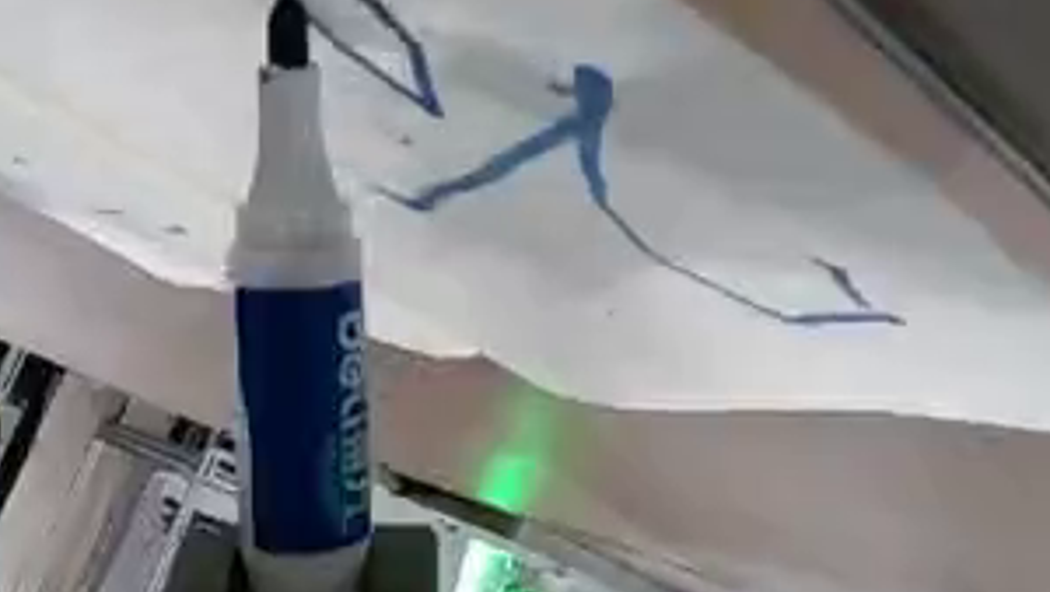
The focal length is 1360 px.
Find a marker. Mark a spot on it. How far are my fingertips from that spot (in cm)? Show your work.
Where the fingertips would meet: at (318, 579), depth ≈ 15.6 cm
Marker: at (299, 299), depth ≈ 13.2 cm
Ahead = object depth - fingertip depth = 13.2 - 15.6 = -2.4 cm
Right of the fingertips ≈ -0.1 cm
Down from the fingertips ≈ -3.6 cm
Distance = sqrt(ahead^2 + right^2 + down^2) = sqrt((-2.4)^2 + (-0.1)^2 + (-3.6)^2) = 4.3 cm
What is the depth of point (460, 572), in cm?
88.6
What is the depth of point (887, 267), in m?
0.15
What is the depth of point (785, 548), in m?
0.47
